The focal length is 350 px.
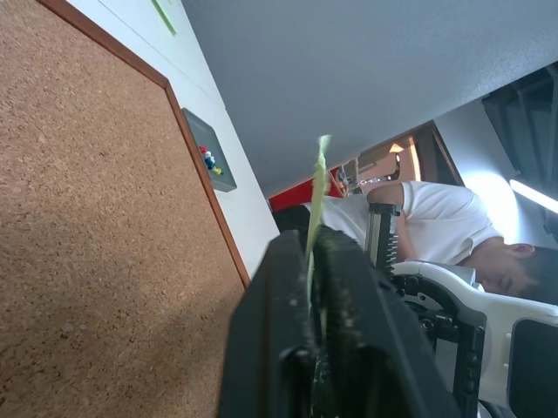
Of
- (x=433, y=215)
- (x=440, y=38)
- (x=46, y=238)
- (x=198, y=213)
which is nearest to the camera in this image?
(x=46, y=238)

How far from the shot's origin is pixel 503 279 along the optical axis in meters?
0.85

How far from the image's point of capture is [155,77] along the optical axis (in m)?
0.32

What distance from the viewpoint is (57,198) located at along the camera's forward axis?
149mm

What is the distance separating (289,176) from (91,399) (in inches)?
32.31

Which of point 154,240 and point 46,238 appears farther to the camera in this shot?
point 154,240

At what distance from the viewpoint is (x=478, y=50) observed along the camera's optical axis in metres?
0.76

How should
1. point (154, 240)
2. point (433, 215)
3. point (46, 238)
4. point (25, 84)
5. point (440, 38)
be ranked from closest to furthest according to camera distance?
point (46, 238)
point (25, 84)
point (154, 240)
point (440, 38)
point (433, 215)

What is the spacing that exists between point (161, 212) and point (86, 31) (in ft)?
0.45

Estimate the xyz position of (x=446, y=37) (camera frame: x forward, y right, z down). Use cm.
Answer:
(74.8, 37.2, -39.2)

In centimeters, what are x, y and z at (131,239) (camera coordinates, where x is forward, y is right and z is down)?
(18.6, -8.0, 1.4)

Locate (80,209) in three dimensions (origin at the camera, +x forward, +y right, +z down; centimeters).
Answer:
(15.9, -9.2, -0.2)

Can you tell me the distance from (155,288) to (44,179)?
0.08 meters

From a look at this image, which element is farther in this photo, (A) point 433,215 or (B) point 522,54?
(A) point 433,215

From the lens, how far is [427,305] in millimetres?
183

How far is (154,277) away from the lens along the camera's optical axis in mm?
192

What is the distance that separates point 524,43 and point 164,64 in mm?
785

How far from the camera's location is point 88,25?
0.24 meters

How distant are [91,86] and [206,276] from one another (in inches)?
5.81

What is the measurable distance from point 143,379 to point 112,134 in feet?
0.47

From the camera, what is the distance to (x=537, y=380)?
127mm

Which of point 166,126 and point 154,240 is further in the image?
point 166,126

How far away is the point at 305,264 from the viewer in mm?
75
